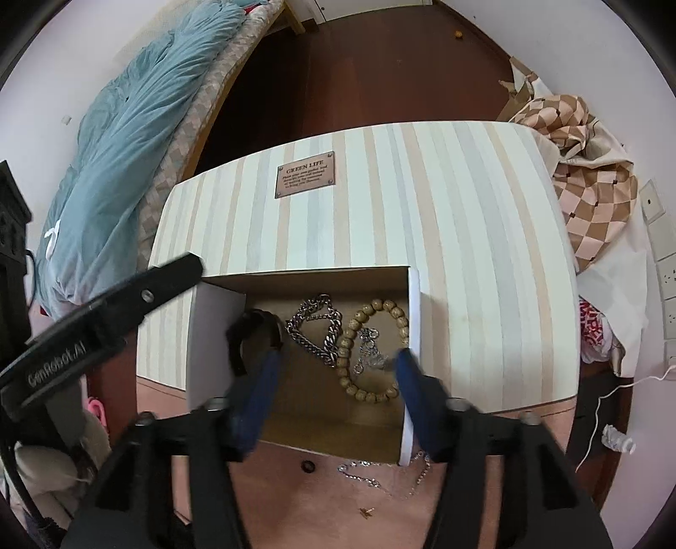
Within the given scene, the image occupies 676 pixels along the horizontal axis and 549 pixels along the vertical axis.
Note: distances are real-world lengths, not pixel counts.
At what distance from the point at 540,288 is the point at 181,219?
1.528 ft

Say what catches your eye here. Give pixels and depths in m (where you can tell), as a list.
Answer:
- pink worktop [296,498]: 0.201 m
- thin silver necklace [380,473]
- wooden bead bracelet [344,343]
- black band [254,334]
- teal duvet [140,127]: 0.354 m
- checked cloth [592,199]

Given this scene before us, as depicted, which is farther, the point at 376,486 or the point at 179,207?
the point at 179,207

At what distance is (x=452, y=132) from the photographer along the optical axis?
230 millimetres

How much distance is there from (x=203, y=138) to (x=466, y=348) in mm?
743

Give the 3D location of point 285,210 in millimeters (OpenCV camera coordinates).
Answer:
(-56, -84, 276)

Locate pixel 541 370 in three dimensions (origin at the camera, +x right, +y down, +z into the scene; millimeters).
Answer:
(172, 69, 159)

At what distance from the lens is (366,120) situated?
830 millimetres

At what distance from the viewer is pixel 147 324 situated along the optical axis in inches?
12.92

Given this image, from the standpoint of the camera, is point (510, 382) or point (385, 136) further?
point (385, 136)

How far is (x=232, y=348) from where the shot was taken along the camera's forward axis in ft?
0.777

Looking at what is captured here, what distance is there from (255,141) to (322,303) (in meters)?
1.083

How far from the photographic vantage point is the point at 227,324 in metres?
0.235

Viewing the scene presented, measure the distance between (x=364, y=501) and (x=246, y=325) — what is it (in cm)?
20.3

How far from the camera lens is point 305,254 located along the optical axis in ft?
0.836

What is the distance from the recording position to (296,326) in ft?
0.778

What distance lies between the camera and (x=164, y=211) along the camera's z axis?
14.83 inches

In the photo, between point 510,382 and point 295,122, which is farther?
point 295,122
